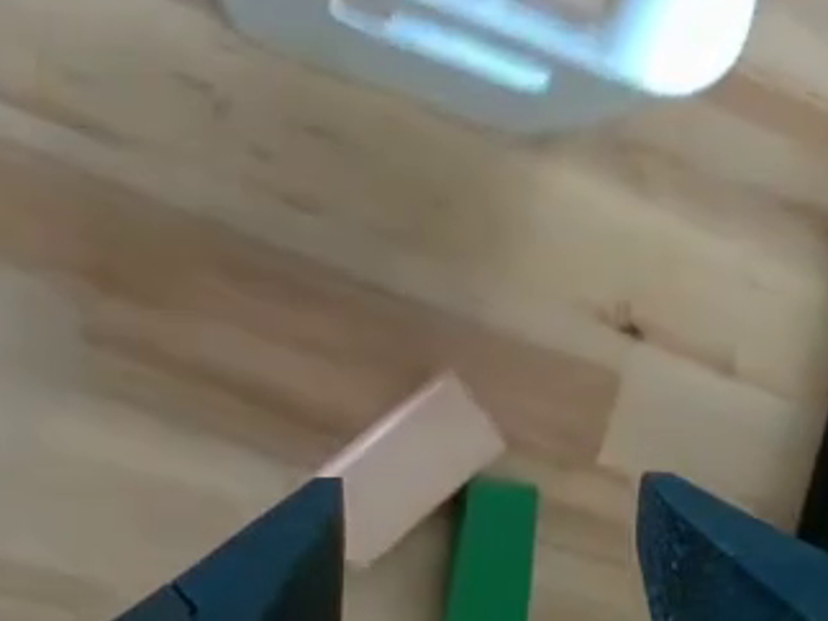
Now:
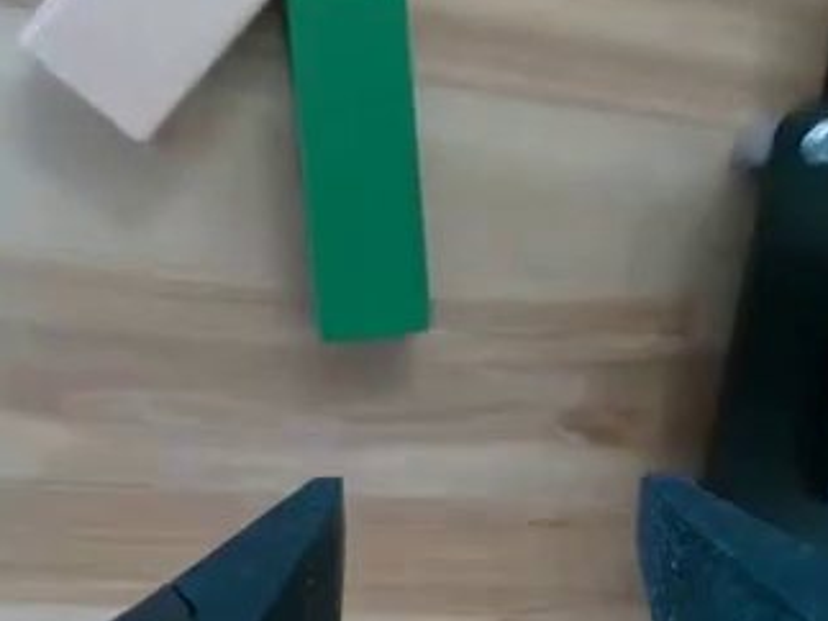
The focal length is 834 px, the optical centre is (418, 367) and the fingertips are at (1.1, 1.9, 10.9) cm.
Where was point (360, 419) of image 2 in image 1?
out of view
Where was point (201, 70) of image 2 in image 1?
[409, 527]
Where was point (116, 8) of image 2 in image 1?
[367, 484]
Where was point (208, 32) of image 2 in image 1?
[416, 501]
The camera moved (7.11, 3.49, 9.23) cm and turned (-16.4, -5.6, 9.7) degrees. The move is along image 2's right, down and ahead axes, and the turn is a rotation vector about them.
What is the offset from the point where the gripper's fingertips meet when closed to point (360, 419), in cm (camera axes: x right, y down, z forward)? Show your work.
Same point in image 1: out of view, so can't triangulate
Depth ≈ 20.9 cm
Right of the camera = (x - centre x) · depth / focal length = (360 - 418) · 20.9 / 834 = -1.5 cm
Down from the camera = (y - centre y) · depth / focal length = (419 - 367) · 20.9 / 834 = 1.3 cm
Offset = (right, down, depth) - fingertips = (-1.5, 1.3, 20.9) - (1.1, 1.9, 10.9) = (-2.6, -0.6, 10.0) cm
Is that point where the fingertips would close? no
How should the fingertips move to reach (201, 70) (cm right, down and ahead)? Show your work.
Same point in image 1: (409, 527)
Lens distortion: small
Corrected for the turn = (409, 527) rotated by (16.4, 5.6, -9.7) degrees = (497, 280)
Parallax in x = 497 - 201 = 296 px
Pixels from centre = 497 - 418 = 79 px
Depth = (focal length · move right - pixels from centre · move ahead) / parallax = (834 · 7.11 - 79 · 9.23) / 296 = (5929.74 - 729.17) / 296 = 5200.57 / 296 = 17.6 cm
Right of the camera = (x - centre x) · depth / focal length = (201 - 418) · 17.6 / 834 = -4.6 cm
Down from the camera = (y - centre y) · depth / focal length = (70 - 367) · 17.6 / 834 = -6.3 cm
Offset = (right, down, depth) - fingertips = (-4.6, -6.3, 17.6) - (1.1, 1.9, 10.9) = (-5.7, -8.2, 6.7) cm
Is that point where the fingertips would close? no
